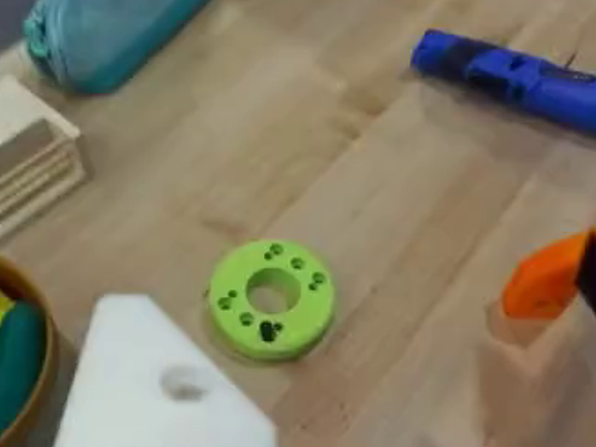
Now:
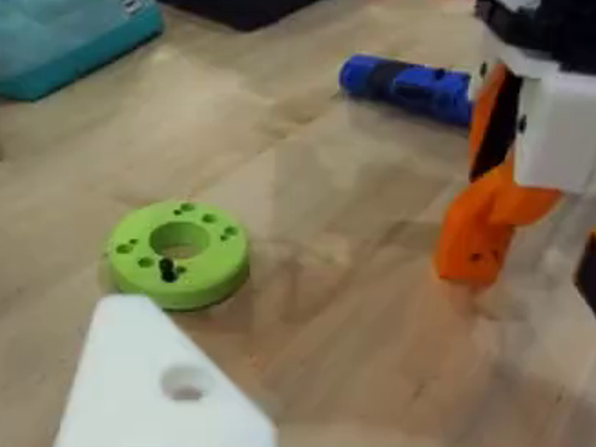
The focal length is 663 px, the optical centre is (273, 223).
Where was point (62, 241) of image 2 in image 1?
[165, 279]
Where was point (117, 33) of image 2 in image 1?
[182, 0]
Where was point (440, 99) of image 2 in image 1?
[514, 90]
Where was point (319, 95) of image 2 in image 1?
[390, 71]
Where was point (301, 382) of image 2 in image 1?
[384, 435]
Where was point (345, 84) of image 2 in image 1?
[417, 66]
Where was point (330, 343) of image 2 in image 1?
[408, 393]
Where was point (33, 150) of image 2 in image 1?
[120, 162]
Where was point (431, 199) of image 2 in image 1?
[500, 216]
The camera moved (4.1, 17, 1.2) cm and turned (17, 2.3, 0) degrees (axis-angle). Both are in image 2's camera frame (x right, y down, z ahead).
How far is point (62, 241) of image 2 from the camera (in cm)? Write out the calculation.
Match in image 1: (165, 279)
Lens distortion: small
Without the rotation = (165, 279) rotated by (-17, -2.3, 0) degrees = (128, 490)
Parallax in y = 490 - 241 = 249 px
Pixels from centre = 490 - 223 = 267 px
Depth = (focal length × move down - pixels from centre × move ahead) / parallax = (663 × 17 - 267 × 1.2) / 249 = (11271 - 320.4) / 249 = 10950.6 / 249 = 44.0 cm
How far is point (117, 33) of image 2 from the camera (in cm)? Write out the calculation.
Match in image 1: (182, 0)
Lens distortion: small
Without the rotation = (182, 0) rotated by (-17, -2.3, 0) degrees = (160, 204)
Parallax in y = 204 - 33 = 171 px
Pixels from centre = 204 - 223 = -19 px
Depth = (focal length × move down - pixels from centre × move ahead) / parallax = (663 × 17 - (-19) × 1.2) / 171 = (11271 - (-22.8)) / 171 = 11293.8 / 171 = 66.0 cm
